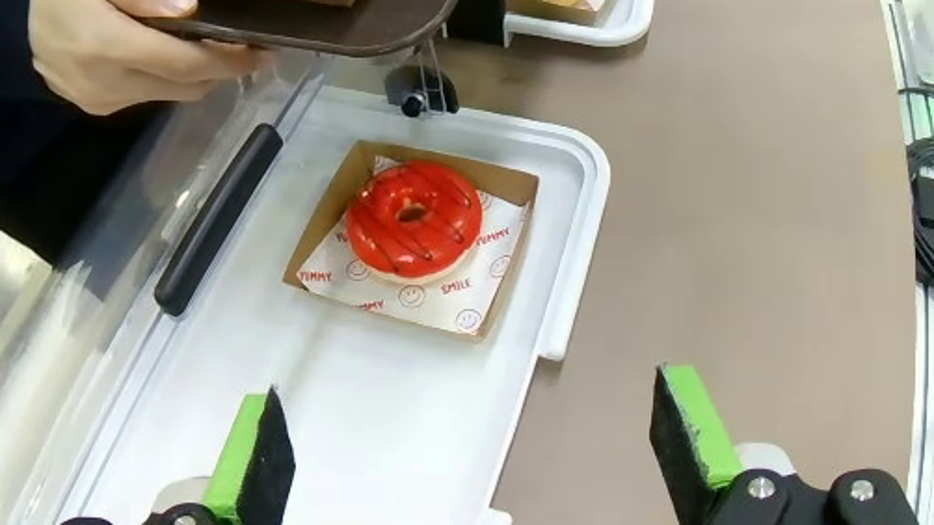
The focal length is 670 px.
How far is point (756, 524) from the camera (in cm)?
8.0
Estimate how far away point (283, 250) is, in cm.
48.4
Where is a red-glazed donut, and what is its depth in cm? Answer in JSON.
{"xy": [413, 220], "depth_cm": 45.7}
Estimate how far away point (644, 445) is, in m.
0.382
